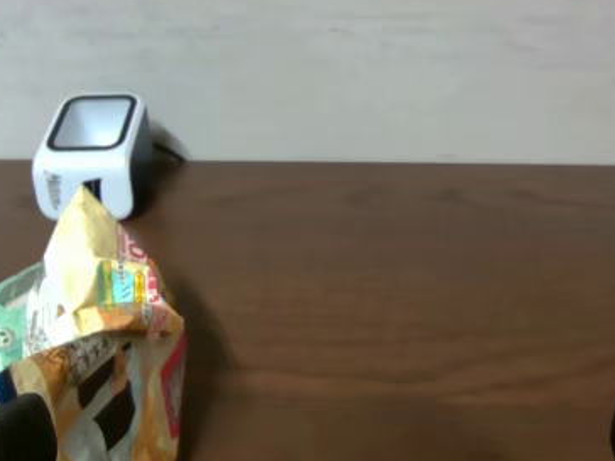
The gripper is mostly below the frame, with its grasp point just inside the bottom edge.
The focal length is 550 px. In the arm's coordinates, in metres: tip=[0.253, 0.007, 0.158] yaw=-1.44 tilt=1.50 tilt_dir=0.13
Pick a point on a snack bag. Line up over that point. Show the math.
Snack bag: pixel (100, 394)
Spot straight below the gripper: below the image
Gap right in the image: about -0.094 m
Gap up in the image: about 0.098 m
Image right, in the arm's axes = (cos(yaw), sin(yaw)) = (cos(-1.44), sin(-1.44)) = (0.130, -0.991)
Image up, in the arm's axes = (-sin(yaw), cos(yaw)) = (0.991, 0.130)
Move = gap right * image right + gap up * image up = -0.094 * (0.130, -0.991) + 0.098 * (0.991, 0.130) = (0.085, 0.106) m
Target = tip + move = (0.253, 0.007) + (0.085, 0.106) = (0.338, 0.113) m
Length of the move = sqrt(0.085^2 + 0.106^2) = 0.136 m
Lined up before moving (within 0.02 m)? 0.136 >= 0.02, so no
